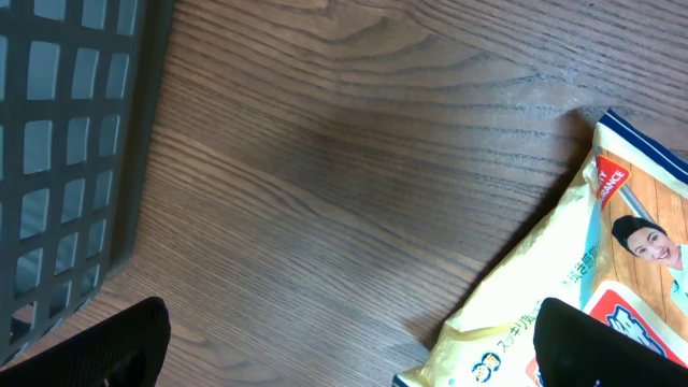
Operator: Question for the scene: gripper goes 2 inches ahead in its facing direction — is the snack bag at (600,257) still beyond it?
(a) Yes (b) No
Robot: (a)
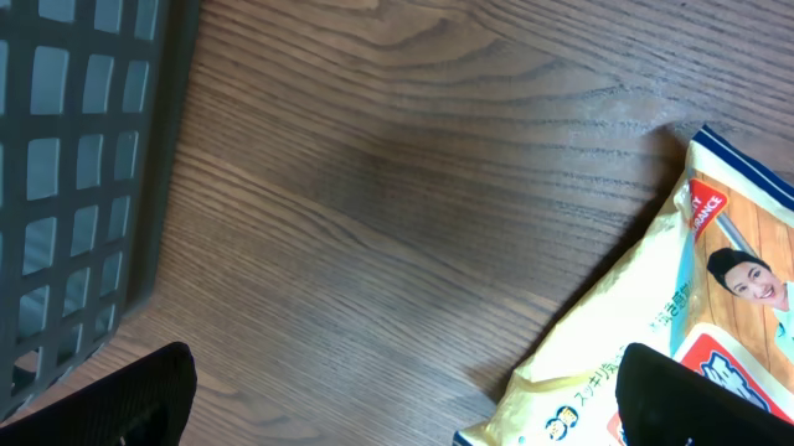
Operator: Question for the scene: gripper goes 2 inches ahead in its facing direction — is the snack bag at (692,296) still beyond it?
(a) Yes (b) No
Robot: (a)
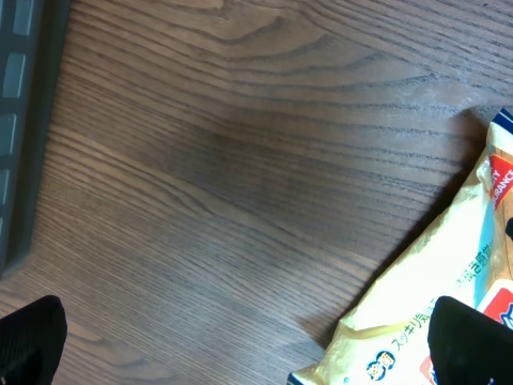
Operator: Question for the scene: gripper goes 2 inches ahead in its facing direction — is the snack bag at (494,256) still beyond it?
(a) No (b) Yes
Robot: (b)
